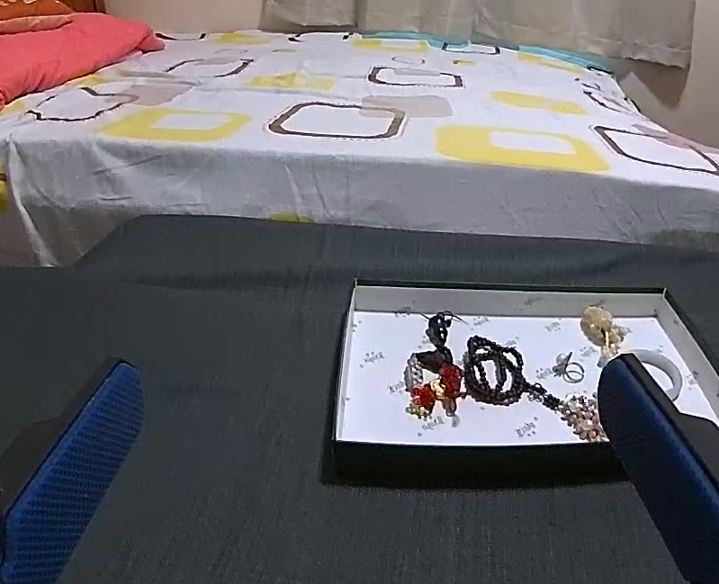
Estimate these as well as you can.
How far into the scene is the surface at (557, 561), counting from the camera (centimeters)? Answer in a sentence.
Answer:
From the viewpoint of this photo, the surface at (557, 561) is 31.1 centimeters away.
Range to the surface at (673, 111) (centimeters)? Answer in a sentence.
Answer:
The surface at (673, 111) lies at roughly 195.9 centimeters from the camera.
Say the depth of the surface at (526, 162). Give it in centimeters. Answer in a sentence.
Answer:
The distance from the camera to the surface at (526, 162) is 73.1 centimeters.
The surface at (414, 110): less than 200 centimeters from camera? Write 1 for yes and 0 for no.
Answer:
1
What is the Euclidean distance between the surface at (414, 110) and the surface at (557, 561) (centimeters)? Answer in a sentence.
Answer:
In the real scene, the surface at (414, 110) and the surface at (557, 561) are separated by 85.5 centimeters, point to point.
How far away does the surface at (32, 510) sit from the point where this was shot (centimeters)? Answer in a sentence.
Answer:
Relative to the camera, the surface at (32, 510) sits at a depth of 7.2 centimeters.
